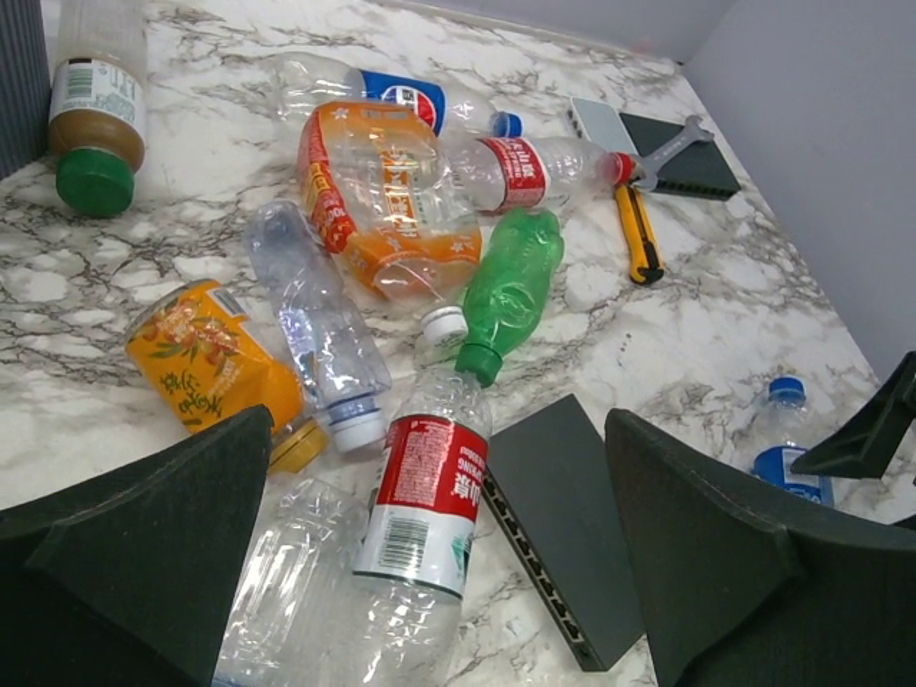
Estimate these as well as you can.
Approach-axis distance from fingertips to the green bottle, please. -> 218 mm.
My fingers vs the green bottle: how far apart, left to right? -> Right: 42 mm.
